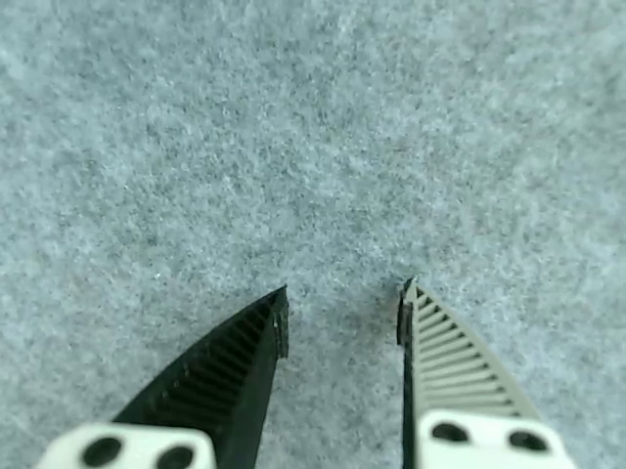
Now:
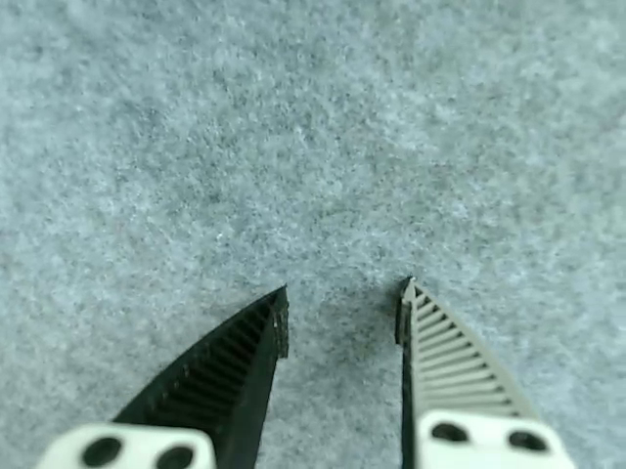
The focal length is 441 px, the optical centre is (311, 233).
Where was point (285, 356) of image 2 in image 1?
on the gripper
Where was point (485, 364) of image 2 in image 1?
on the gripper
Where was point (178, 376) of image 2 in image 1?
on the gripper
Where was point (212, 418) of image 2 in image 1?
on the gripper
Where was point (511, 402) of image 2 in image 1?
on the gripper
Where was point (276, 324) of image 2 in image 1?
on the gripper
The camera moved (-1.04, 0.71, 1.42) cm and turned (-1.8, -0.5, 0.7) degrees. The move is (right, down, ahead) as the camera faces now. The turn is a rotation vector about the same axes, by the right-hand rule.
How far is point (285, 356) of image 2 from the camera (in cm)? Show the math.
Match in image 1: it moves with the camera, so can't triangulate
Depth ≈ 12.6 cm
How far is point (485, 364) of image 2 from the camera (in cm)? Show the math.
Match in image 1: it moves with the camera, so can't triangulate
Depth ≈ 9.2 cm
